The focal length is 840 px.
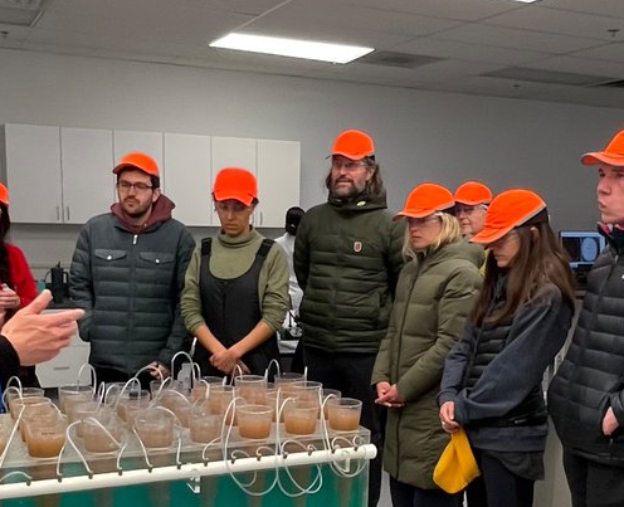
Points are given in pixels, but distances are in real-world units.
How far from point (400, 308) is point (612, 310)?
96cm

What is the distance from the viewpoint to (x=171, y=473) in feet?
6.81

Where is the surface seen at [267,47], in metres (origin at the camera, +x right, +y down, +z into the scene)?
(-0.33, -1.43, 6.17)

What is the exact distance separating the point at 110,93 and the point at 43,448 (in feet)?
16.4

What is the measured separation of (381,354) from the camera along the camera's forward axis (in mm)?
3265

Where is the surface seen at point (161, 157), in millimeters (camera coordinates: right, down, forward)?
(-1133, -694, 6317)

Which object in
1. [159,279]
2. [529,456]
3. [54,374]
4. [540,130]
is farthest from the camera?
[540,130]

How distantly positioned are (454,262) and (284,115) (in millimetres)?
4530

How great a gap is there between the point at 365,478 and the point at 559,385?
63 centimetres

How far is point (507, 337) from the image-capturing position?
2.72 metres

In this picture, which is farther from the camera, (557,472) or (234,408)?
(557,472)

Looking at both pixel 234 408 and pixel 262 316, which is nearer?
pixel 234 408

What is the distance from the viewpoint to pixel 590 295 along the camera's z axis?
2.44 metres

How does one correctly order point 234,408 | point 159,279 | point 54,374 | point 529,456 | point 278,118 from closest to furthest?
point 234,408 → point 529,456 → point 159,279 → point 54,374 → point 278,118

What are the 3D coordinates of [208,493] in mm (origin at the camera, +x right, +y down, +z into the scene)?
(-279, 646, 2166)

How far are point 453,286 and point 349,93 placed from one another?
4.86 m

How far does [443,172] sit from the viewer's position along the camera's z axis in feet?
27.0

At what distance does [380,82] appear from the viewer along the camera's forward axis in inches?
303

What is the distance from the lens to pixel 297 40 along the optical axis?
6.03 metres

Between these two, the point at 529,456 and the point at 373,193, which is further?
the point at 373,193

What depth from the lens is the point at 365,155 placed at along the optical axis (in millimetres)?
3537

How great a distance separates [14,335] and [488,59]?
589 cm

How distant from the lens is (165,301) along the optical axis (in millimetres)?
3484
